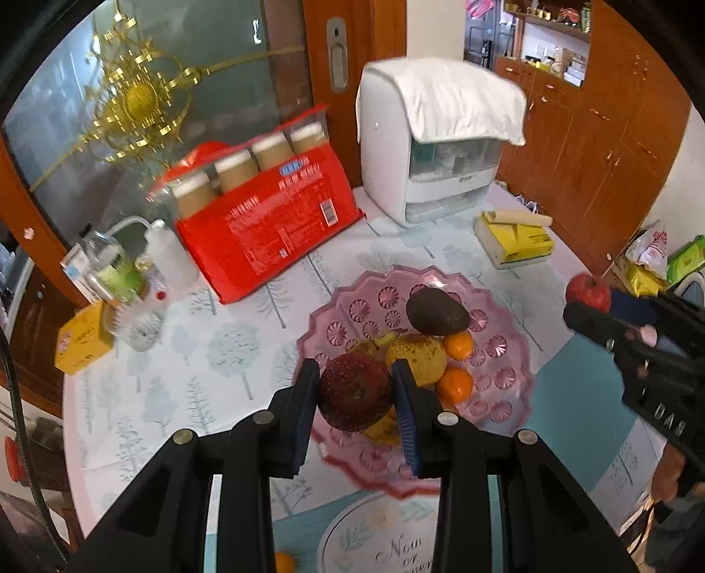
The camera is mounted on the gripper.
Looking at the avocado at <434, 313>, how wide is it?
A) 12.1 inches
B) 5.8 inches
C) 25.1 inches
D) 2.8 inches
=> D) 2.8 inches
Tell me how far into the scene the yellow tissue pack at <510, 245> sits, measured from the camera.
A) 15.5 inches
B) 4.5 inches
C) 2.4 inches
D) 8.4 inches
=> A) 15.5 inches
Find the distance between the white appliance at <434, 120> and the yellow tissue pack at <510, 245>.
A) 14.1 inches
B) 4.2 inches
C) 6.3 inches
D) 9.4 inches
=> D) 9.4 inches
